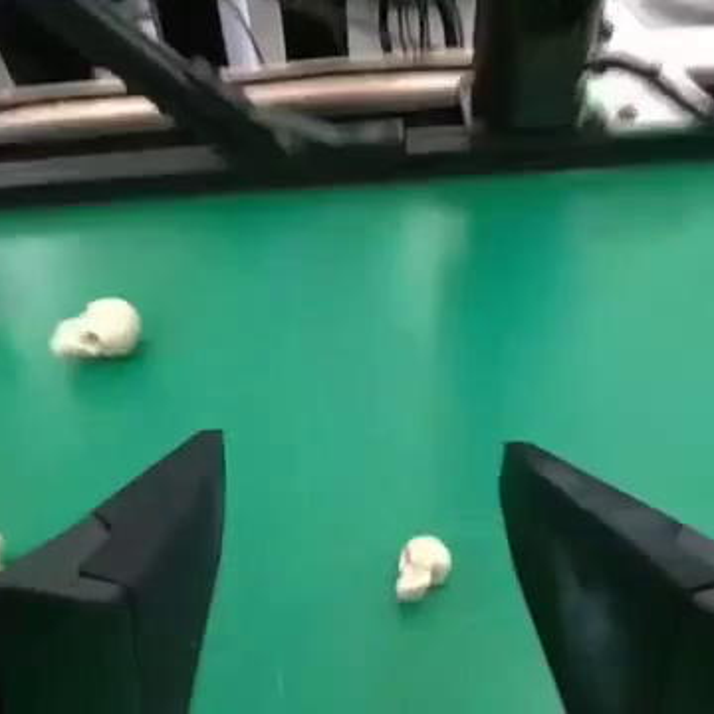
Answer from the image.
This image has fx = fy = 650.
[INFO] jaw tip to the small beige skull seen at [421, 568] distance: 8.7 cm
